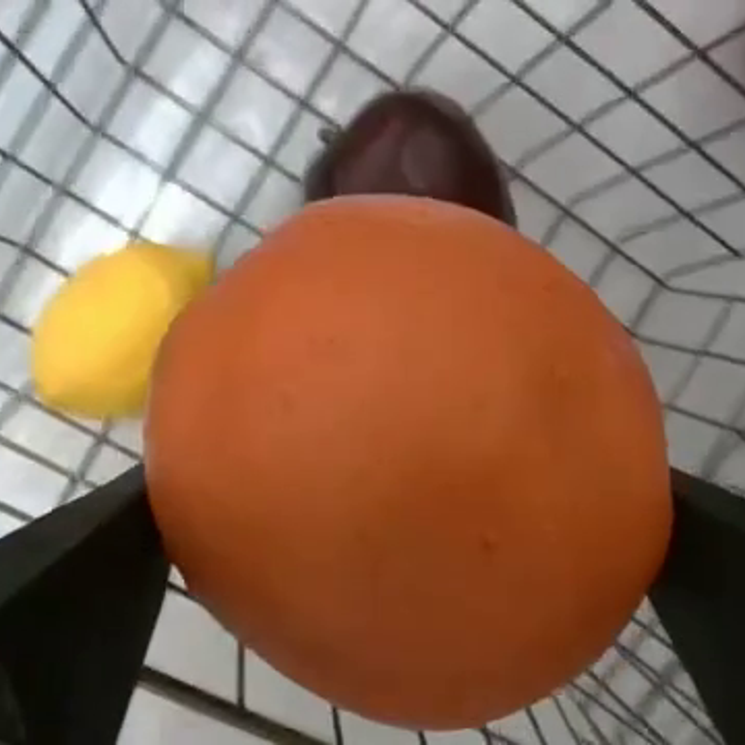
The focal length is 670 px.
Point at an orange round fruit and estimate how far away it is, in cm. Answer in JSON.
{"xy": [408, 466], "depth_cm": 7.1}
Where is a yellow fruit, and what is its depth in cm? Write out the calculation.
Position in the image: (110, 311)
Opposite edges: (64, 411), (152, 243)
Span in the image = √((152 − 64)² + (411 − 243)²) = 190 px
Actual span ≈ 6.3 cm
Depth = focal length × actual span ÷ span in the image = 670 × 6.3 ÷ 190 = 22.2 cm
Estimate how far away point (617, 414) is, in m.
0.077
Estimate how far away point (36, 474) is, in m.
0.257
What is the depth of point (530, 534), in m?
0.072
